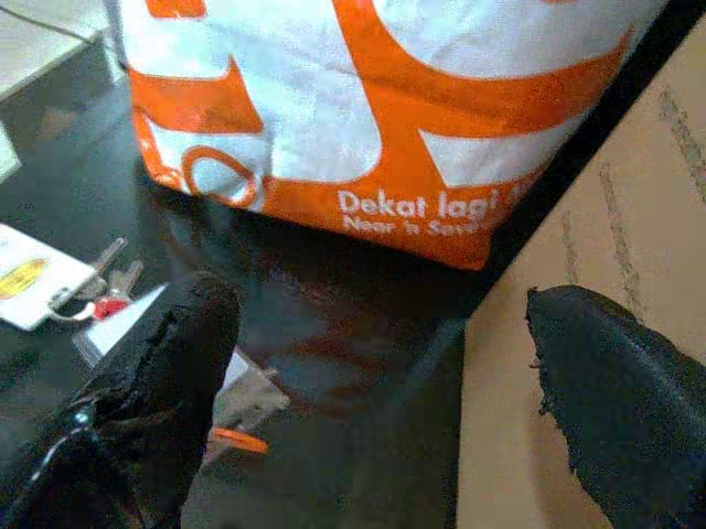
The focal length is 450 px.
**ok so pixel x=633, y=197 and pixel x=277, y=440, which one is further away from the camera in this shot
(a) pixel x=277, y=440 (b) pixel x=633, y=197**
a

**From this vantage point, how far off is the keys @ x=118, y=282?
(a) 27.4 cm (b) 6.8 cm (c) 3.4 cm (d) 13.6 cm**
a

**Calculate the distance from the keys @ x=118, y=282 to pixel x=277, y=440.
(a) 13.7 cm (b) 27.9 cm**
a

